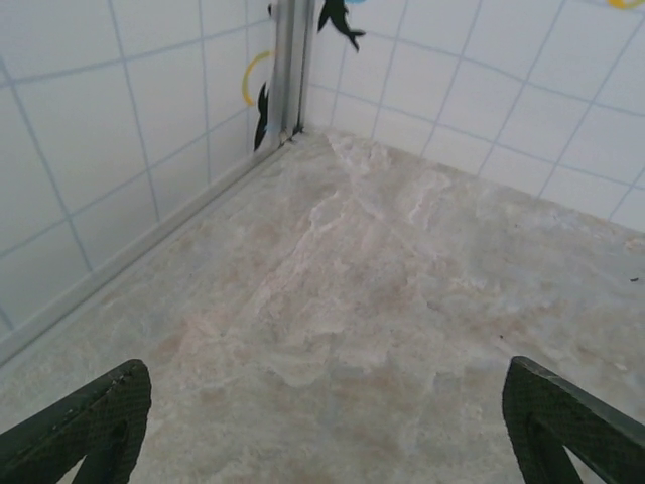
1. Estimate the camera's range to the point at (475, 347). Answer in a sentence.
The estimated depth of the point at (475, 347) from the camera is 28.6cm.
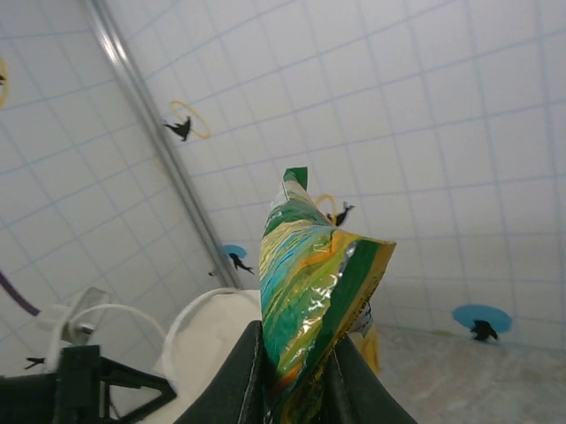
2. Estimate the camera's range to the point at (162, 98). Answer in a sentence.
The estimated depth of the point at (162, 98) from the camera is 71.4cm.
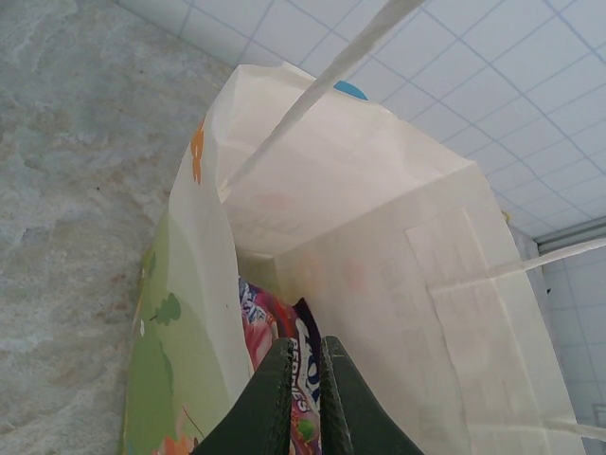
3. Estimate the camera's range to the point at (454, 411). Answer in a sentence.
The estimated depth of the point at (454, 411) from the camera is 19.5cm.
